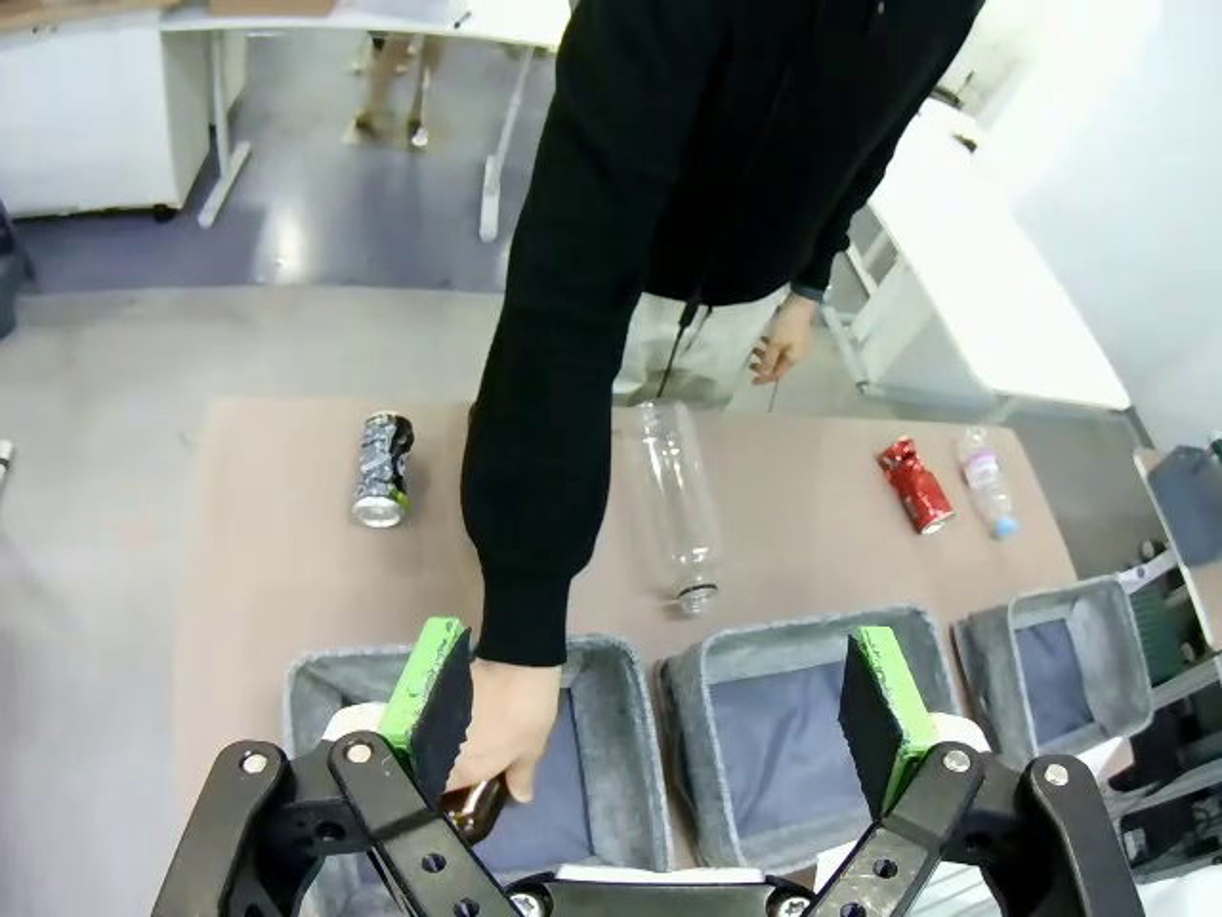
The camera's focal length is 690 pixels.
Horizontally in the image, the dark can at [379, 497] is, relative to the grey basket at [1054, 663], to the left.
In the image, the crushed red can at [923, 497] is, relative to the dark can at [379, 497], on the right.
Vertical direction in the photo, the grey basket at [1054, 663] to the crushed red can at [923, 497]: up.
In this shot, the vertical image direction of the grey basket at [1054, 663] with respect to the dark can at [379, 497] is down.
